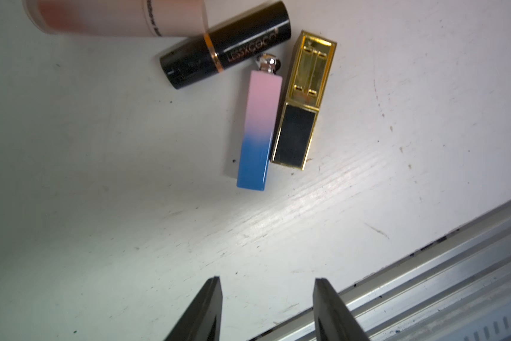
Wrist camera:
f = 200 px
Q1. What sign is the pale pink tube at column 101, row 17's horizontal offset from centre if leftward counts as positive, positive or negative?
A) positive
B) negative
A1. A

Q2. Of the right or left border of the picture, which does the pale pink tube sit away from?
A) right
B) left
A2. A

